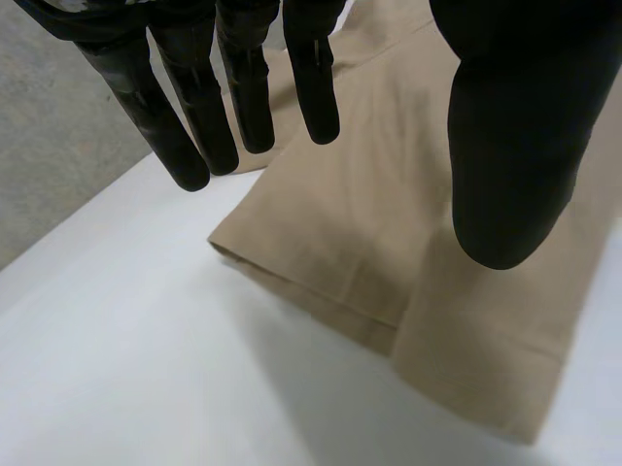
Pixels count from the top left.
Q: Depth reading at point (364, 208)? (in centimetres)
A: 26.3 cm
Q: Depth reading at point (294, 341)? (in centimetres)
A: 21.9 cm
Q: Depth reading at point (257, 250)? (in centimetres)
A: 28.3 cm
Q: Depth reading at point (309, 207)? (in centimetres)
A: 28.7 cm
Q: Depth reading at point (532, 278)? (in centimetres)
A: 17.7 cm
